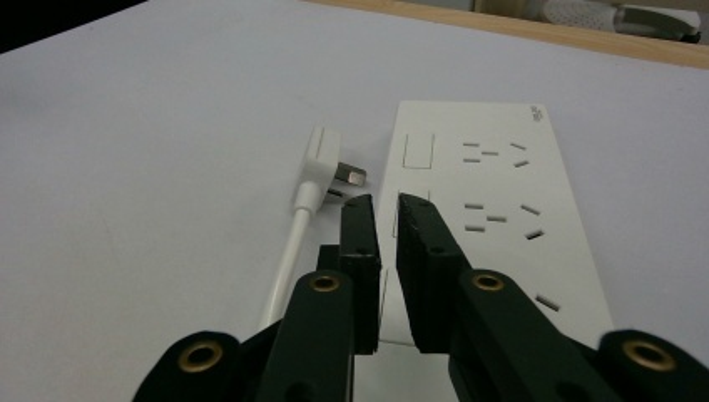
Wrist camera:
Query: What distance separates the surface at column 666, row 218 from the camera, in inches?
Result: 6.9
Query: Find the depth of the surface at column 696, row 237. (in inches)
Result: 6.5
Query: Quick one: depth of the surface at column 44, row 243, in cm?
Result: 19.9
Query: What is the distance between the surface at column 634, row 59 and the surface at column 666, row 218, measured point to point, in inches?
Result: 6.8
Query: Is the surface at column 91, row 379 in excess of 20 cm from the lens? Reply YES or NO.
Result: NO
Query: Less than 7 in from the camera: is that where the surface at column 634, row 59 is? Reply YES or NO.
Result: NO
